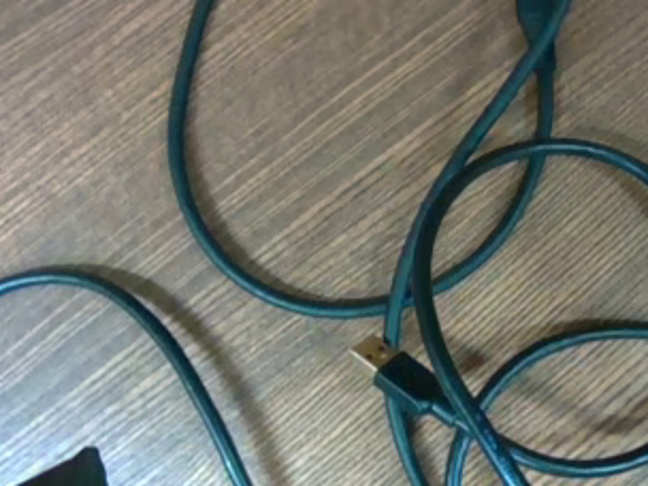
depth of pixel 585,299: 23.0 centimetres.
depth of pixel 295,35: 26.5 centimetres.
depth of pixel 177,150: 26.3 centimetres.
depth of pixel 310,122: 25.9 centimetres.
